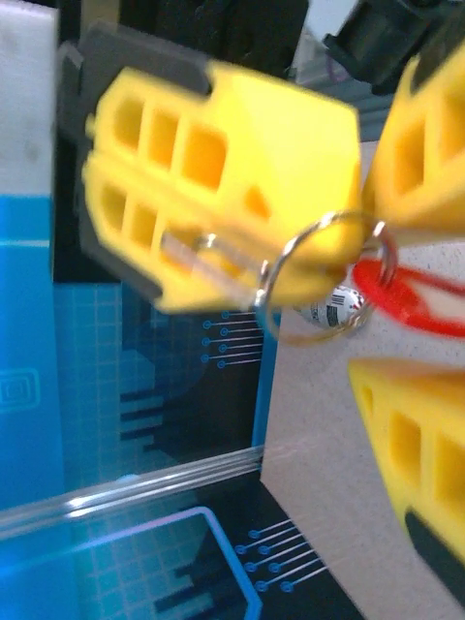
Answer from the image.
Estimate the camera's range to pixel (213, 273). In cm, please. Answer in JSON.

{"estimate_cm": 6.9}

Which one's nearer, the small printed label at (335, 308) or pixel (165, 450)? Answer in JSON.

{"estimate": "small printed label at (335, 308)"}

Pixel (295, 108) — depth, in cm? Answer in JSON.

{"estimate_cm": 6.5}

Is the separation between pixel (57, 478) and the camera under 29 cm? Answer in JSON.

{"estimate": false}

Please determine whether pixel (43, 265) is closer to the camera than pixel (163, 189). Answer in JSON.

{"estimate": false}

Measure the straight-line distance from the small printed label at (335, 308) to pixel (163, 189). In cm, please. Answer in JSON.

{"estimate_cm": 50.2}

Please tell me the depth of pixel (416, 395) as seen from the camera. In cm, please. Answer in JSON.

{"estimate_cm": 6.2}

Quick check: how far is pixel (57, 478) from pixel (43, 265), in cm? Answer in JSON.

{"estimate_cm": 40.6}

